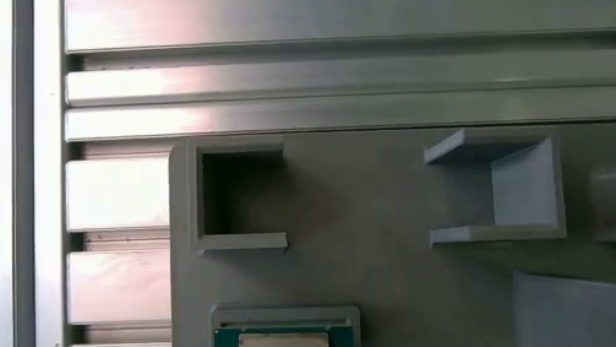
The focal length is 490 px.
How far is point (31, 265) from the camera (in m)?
0.21
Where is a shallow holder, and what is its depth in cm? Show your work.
Pixel: (523, 163)
Opposite edges: (492, 131), (497, 239)
Apparent span = √((497 − 492)² + (239 − 131)²) = 108 px
Actual span ≈ 3.7 cm
Depth = focal length × actual span / apparent span = 490 × 3.7 / 108 = 16.8 cm
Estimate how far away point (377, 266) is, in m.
0.20
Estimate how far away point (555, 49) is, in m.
0.21
